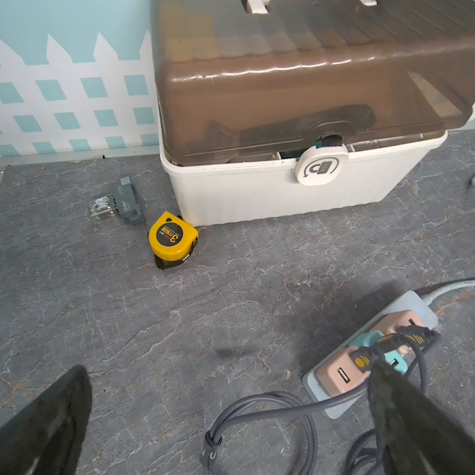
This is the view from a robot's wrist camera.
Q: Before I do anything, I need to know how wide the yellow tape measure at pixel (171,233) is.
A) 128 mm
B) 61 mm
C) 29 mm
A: B)
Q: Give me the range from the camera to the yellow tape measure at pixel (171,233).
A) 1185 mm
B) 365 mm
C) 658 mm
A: B)
